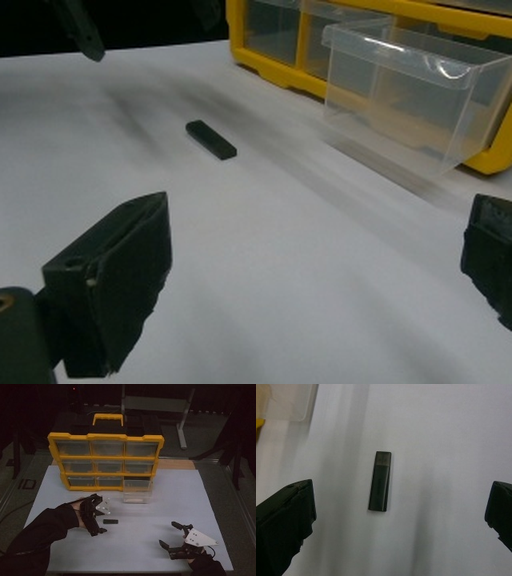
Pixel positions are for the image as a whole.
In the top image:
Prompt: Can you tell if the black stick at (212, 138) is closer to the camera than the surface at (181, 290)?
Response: nope

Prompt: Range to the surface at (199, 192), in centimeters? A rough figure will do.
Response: roughly 25 cm

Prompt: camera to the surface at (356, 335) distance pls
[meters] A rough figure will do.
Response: roughly 0.16 m

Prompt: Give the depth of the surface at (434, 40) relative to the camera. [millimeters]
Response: roughly 265 mm

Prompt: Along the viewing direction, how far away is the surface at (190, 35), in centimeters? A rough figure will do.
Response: roughly 65 cm

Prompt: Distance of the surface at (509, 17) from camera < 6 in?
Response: nope

